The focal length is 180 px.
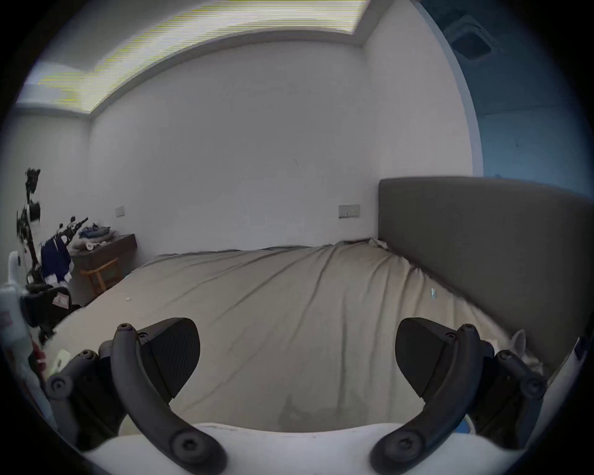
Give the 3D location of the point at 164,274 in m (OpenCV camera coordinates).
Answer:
(-0.885, 0.242, 0.945)

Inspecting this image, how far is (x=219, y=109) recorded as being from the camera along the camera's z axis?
3.420ft

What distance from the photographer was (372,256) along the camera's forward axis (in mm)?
1059

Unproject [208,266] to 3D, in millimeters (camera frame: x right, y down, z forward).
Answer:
(-590, 189, 1065)

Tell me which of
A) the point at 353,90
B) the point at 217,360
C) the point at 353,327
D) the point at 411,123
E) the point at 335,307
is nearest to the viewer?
the point at 217,360

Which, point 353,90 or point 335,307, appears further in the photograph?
point 353,90

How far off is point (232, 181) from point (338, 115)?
0.95m

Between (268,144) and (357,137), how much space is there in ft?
2.23

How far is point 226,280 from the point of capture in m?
0.88

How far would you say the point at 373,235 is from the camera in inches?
54.48

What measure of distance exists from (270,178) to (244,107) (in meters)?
0.61

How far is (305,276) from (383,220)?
2.530 ft

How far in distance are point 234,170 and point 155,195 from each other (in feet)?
2.56

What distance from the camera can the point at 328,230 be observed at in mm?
1355

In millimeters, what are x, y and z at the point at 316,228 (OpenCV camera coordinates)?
(147, -76, 1346)

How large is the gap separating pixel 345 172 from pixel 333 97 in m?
0.62

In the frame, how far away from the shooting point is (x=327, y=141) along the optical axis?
116.4 centimetres

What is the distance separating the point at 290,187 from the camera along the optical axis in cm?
125.3

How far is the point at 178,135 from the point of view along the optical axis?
42.10 inches

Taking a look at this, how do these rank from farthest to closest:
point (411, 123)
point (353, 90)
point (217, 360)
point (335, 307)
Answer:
point (353, 90), point (411, 123), point (335, 307), point (217, 360)

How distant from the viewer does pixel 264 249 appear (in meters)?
1.35

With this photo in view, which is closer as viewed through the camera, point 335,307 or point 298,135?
point 335,307
